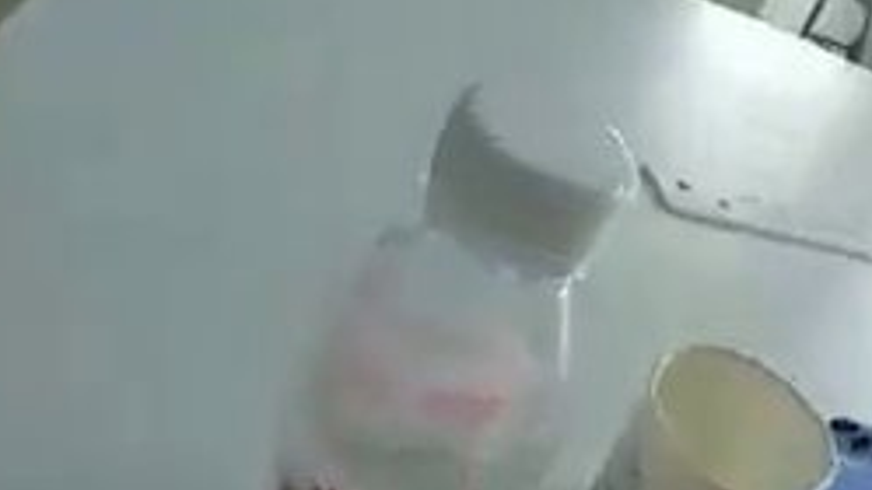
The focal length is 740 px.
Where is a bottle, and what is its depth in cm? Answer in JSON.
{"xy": [428, 414], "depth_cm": 12.8}
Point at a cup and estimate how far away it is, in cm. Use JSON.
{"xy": [716, 421], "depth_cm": 23.9}
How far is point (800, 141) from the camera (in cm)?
70.4
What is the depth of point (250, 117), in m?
0.40
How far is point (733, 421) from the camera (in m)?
0.24
